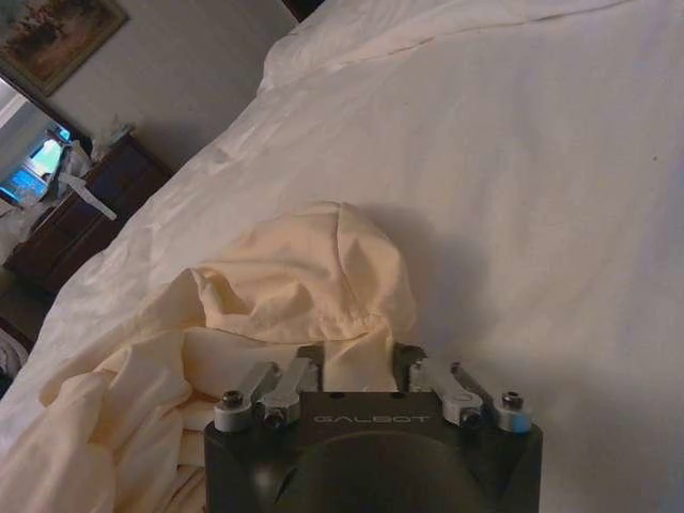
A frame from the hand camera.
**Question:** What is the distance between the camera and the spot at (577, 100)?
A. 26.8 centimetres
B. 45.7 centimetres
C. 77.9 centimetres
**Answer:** A. 26.8 centimetres

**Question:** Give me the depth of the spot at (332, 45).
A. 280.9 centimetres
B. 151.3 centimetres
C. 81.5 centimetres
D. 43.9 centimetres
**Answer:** C. 81.5 centimetres

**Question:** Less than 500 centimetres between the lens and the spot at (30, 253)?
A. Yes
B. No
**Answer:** A. Yes

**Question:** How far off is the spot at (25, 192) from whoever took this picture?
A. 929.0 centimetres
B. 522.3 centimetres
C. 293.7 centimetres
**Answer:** C. 293.7 centimetres

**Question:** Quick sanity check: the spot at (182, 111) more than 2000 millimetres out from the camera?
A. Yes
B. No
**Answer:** A. Yes

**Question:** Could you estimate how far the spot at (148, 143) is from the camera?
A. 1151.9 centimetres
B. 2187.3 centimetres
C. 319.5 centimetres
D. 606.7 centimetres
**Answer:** C. 319.5 centimetres

